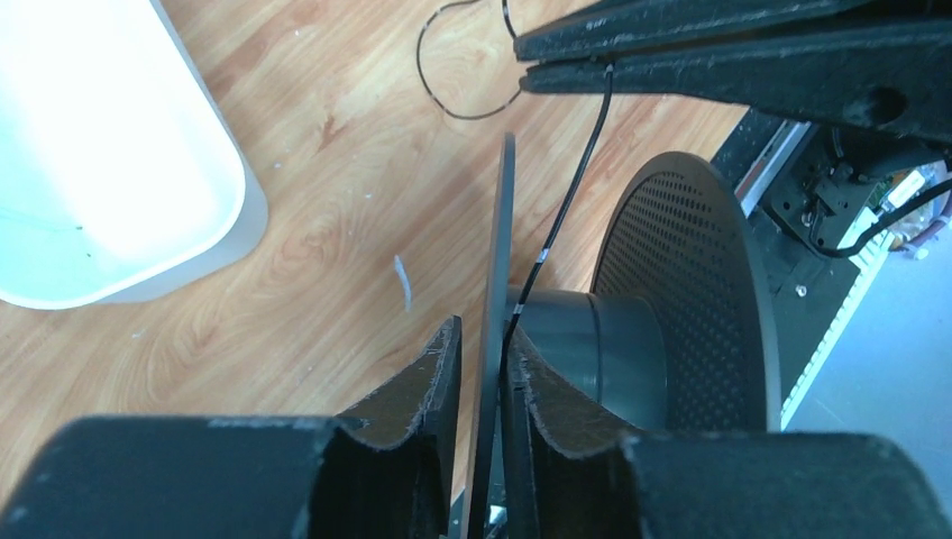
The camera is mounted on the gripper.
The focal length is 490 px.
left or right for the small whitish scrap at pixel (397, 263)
left
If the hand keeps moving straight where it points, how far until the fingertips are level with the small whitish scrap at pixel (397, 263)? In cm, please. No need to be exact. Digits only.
11
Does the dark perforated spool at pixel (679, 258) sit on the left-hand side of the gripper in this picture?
No
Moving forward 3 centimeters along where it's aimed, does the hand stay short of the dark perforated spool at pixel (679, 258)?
No
